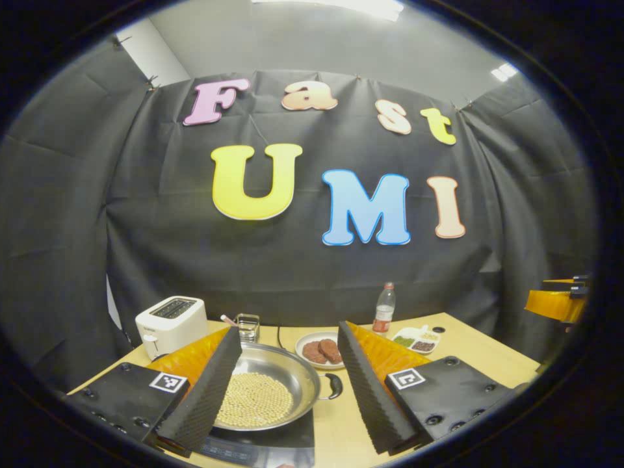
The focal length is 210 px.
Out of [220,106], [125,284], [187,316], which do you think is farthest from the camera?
[220,106]

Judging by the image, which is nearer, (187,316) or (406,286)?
(187,316)

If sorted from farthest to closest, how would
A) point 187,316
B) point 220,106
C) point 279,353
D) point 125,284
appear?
point 220,106 → point 125,284 → point 187,316 → point 279,353

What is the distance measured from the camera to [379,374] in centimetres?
7.2

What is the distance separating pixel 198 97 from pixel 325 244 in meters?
1.012

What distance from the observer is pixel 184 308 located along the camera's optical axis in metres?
0.472

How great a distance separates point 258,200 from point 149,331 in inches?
23.57

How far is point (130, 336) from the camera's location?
580mm

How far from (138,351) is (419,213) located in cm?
119.6

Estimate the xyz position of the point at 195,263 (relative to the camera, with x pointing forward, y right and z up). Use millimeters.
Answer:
(682, -431, -126)

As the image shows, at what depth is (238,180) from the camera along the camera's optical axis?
28.08 inches

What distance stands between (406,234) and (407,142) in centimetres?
49.4

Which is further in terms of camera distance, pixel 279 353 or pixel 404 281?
pixel 404 281

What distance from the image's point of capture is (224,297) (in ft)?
2.305

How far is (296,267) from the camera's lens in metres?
0.746

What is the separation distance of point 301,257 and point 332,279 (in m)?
0.153

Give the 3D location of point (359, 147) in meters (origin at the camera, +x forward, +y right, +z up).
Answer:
(0.795, 0.212, 0.413)

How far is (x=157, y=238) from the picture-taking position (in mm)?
648

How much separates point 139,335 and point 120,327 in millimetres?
105

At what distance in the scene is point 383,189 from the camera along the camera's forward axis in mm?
798

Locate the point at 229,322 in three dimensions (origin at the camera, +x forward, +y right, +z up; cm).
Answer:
(52.7, -23.5, -30.0)

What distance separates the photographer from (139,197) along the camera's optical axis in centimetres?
63.1
